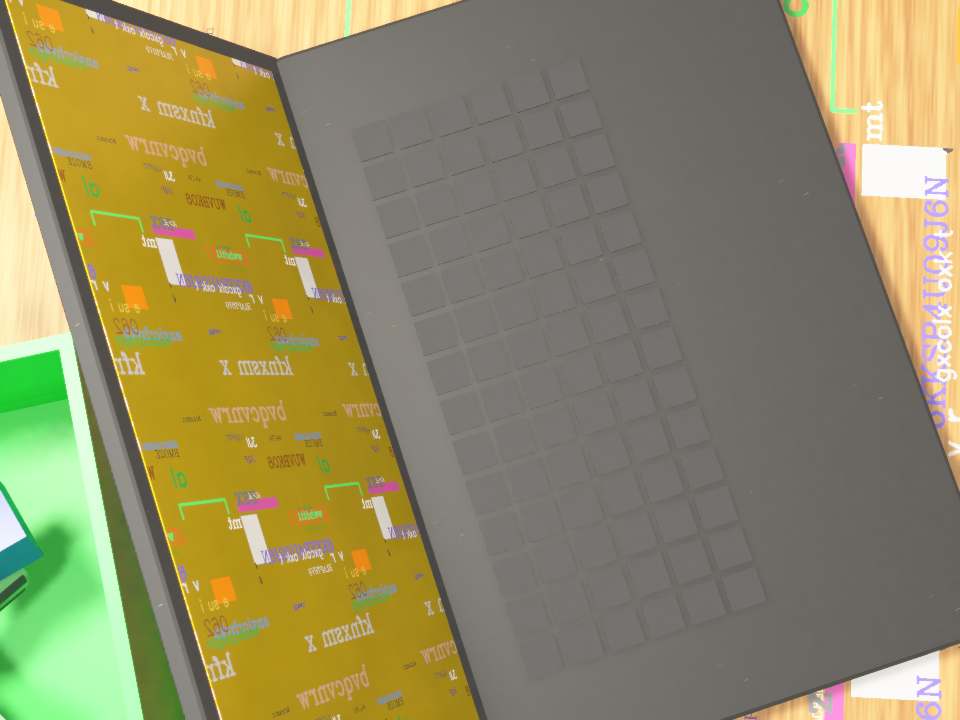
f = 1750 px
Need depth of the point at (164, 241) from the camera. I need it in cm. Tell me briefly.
That's 66 centimeters.
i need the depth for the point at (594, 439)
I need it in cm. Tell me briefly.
79 centimeters.
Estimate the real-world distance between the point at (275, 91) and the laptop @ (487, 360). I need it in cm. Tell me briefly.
Somewhere around 16 centimeters.
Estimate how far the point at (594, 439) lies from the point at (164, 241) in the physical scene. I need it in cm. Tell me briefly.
Around 23 centimeters.
